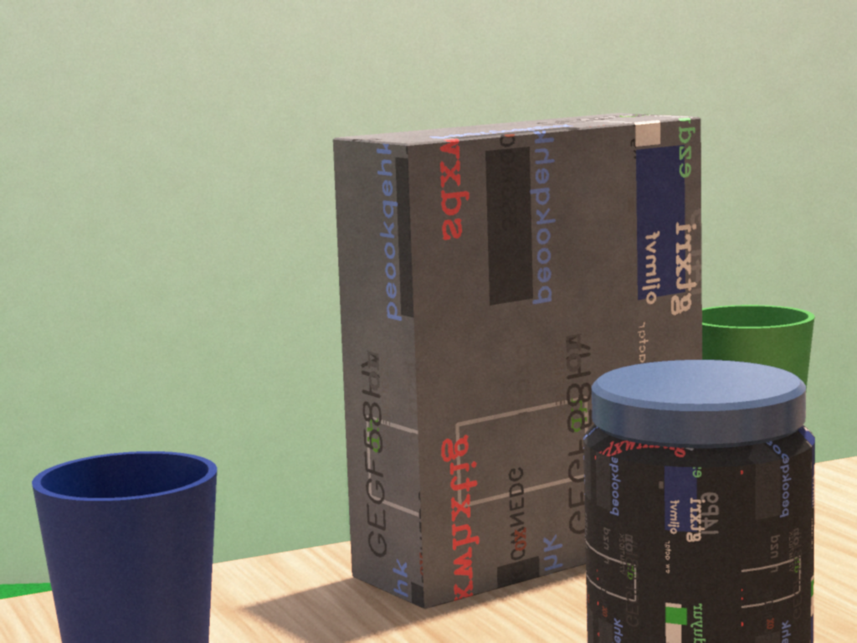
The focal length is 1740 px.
What's the depth of pixel (385,383) in this frame?
The camera is 29.8in from pixel (385,383).

Distance of the jar at pixel (699,505) from camera < 10in? (yes/no)
No.

Estimate the camera's range to pixel (687,558).
Pixel (687,558) sits about 22.4in away.

